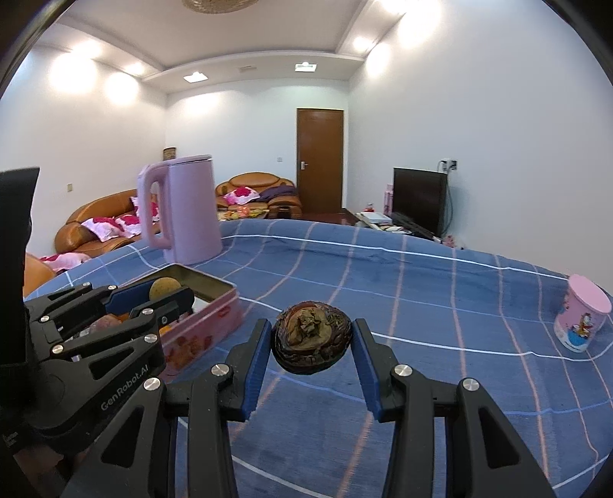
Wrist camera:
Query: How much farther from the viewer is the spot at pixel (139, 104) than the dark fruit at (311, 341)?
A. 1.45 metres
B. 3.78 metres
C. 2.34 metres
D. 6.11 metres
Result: C.
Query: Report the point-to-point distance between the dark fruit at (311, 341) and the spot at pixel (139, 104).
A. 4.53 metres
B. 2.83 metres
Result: A.
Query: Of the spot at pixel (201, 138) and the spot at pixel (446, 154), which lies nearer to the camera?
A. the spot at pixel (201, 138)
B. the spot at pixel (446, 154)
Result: B.
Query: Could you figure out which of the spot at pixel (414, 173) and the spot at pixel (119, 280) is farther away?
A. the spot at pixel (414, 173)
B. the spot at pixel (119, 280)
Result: A.
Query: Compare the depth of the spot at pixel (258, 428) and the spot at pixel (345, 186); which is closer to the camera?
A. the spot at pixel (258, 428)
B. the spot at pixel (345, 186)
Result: A.
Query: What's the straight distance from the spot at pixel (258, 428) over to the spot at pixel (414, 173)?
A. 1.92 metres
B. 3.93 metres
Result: A.
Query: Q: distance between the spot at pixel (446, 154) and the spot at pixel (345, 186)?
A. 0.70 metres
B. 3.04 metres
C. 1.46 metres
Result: B.
